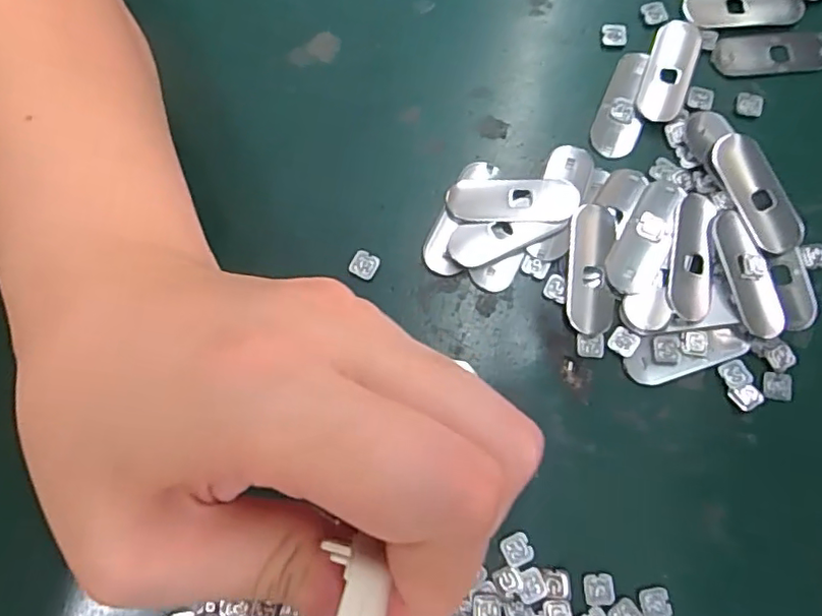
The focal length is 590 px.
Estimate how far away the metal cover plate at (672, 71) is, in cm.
24.9
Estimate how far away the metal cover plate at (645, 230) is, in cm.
23.2
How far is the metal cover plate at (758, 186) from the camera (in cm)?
23.6
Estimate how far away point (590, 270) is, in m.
0.228
